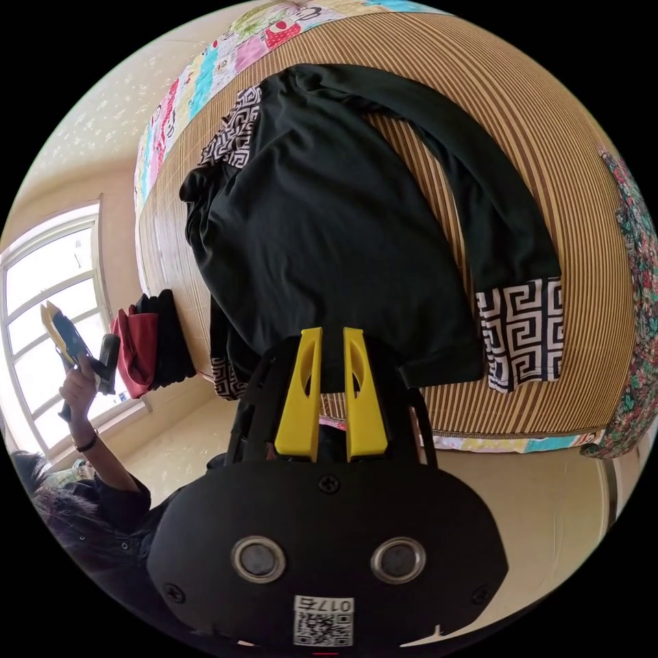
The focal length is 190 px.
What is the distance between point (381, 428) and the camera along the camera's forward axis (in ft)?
0.212

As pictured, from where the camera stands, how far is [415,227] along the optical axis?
14.7 centimetres

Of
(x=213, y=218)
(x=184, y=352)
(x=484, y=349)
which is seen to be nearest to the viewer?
(x=484, y=349)

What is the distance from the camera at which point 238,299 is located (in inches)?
10.98

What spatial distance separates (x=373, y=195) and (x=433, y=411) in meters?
0.257

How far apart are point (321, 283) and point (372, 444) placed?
185 millimetres

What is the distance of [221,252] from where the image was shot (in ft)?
0.877

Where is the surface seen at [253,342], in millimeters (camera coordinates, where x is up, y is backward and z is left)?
(-12, -298, 124)

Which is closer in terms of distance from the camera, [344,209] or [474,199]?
[474,199]

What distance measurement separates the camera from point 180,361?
1.791ft

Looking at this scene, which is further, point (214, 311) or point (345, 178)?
point (214, 311)

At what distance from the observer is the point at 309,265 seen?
0.214 m

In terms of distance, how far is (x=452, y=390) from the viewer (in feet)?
0.623

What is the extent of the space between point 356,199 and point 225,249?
22.2cm

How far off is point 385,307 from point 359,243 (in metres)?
0.070

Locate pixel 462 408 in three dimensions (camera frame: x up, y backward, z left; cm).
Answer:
(-9.0, -18.9, -16.2)

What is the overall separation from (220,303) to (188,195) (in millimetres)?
240

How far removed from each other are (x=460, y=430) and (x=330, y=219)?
0.302 m

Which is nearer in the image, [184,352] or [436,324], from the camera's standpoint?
[436,324]

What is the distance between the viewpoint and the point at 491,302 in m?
0.131

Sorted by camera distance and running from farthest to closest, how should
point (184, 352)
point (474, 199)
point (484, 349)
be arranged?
point (184, 352), point (484, 349), point (474, 199)

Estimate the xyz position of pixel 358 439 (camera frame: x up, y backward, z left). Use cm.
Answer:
(-3.7, -6.1, -1.1)

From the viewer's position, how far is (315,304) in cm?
22.7
